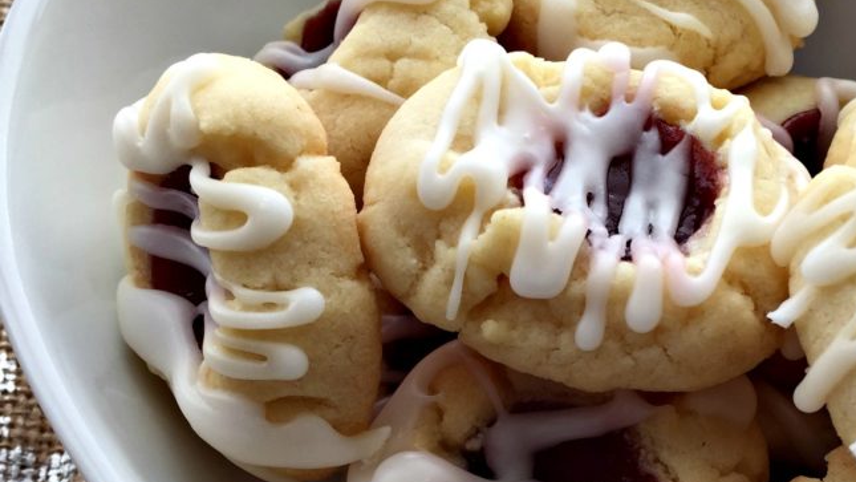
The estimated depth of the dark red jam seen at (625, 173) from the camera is 21 centimeters.
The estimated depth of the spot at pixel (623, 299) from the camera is 20 centimeters.
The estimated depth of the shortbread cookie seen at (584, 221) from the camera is 20 centimeters.
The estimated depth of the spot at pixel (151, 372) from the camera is 22 centimeters.
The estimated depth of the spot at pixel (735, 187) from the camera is 21 centimeters.
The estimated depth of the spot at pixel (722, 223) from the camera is 20 centimeters.
